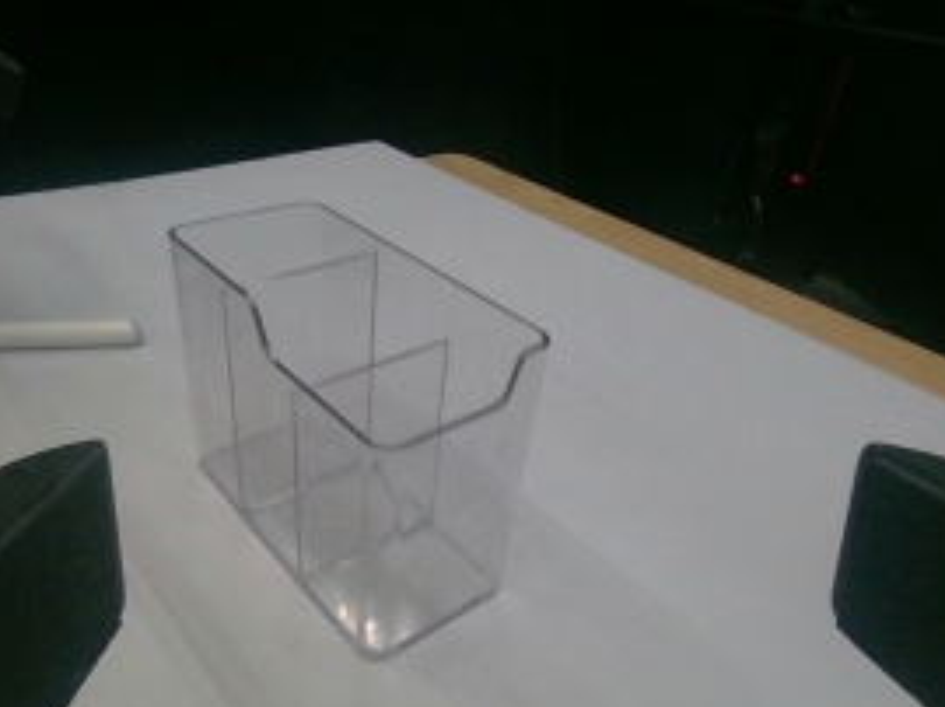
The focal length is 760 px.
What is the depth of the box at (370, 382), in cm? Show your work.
Physical size ≈ 14.8 cm
Opposite edges: (349, 221), (405, 641)
Apparent size = √((405 - 349)² + (641 - 221)²) = 424 px
Depth = focal length · physical size / apparent size = 760 · 14.8 / 424 = 26.5 cm
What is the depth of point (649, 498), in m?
0.32
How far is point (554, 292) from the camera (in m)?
0.48
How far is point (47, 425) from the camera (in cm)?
33.1
